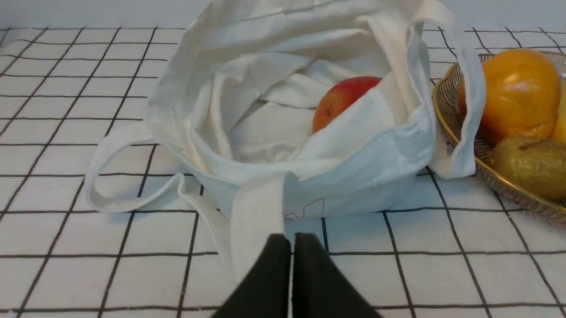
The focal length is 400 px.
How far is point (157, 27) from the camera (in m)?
0.527
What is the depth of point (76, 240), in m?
0.271
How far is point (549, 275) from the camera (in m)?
0.266
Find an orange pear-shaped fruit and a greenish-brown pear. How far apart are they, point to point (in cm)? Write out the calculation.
Orange pear-shaped fruit: pixel (515, 95), depth ~ 32.5 cm
Greenish-brown pear: pixel (531, 165), depth ~ 28.9 cm
Offset across the image ~ 5.8 cm
Depth offset = 32.5 - 28.9 = 3.6 cm
Total distance = sqrt(offset across the image**2 + depth offset**2) = sqrt(5.8**2 + 3.6**2) = 6.8 cm
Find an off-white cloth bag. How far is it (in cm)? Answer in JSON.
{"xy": [283, 119], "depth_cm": 36.6}
